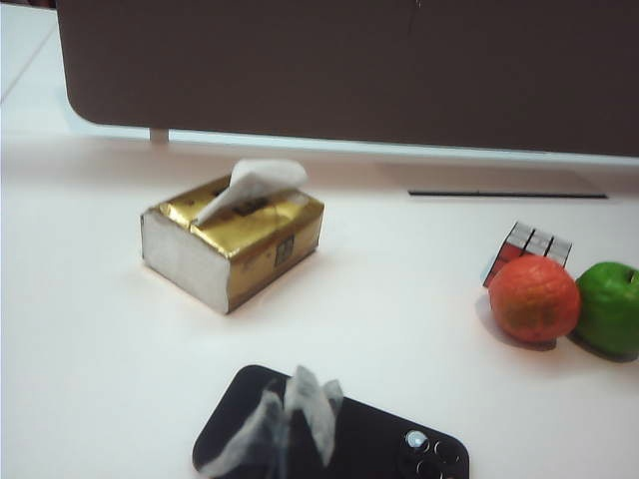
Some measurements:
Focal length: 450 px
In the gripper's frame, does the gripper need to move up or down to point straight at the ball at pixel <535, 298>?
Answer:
It's down in the gripper's frame.
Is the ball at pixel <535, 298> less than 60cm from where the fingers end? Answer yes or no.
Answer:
yes
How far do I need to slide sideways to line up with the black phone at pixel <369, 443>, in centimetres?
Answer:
About 3.4cm right, I think.
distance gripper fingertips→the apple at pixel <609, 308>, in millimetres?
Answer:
It measures 381mm.
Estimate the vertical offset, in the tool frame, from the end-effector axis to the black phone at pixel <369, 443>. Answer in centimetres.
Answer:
You'd move 16.9cm down.
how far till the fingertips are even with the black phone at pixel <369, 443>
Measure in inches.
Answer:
4.8in forward.
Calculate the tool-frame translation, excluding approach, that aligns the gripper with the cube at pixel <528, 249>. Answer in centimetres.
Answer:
The gripper should go 19.7cm right and 13.8cm down.
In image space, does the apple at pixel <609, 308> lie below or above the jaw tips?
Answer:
The apple at pixel <609, 308> appears above the jaw tips in the 2D image.
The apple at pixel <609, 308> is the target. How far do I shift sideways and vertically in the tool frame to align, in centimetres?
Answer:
You'd move 24.4cm right and 15.7cm down.
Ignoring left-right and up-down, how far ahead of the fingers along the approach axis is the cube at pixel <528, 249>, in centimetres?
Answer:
The cube at pixel <528, 249> is 31.1cm ahead.
